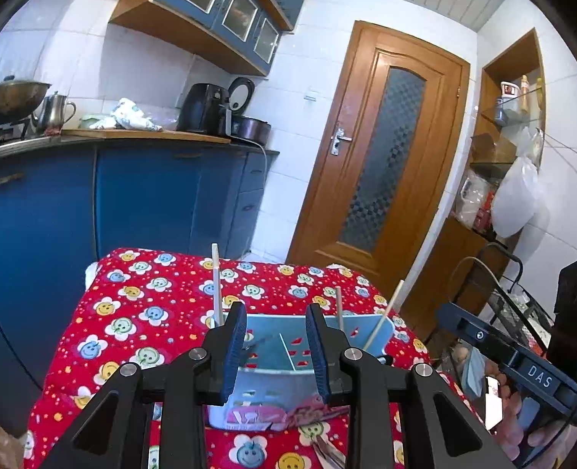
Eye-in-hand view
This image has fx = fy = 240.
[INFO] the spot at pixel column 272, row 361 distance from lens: 213 millimetres.
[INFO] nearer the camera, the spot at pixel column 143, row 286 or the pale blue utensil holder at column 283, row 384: The pale blue utensil holder at column 283, row 384.
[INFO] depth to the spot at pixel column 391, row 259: 1514 millimetres.
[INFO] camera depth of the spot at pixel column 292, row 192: 1596 millimetres.
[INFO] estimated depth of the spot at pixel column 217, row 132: 1111 millimetres.
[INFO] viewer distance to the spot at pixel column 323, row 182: 1497 millimetres.
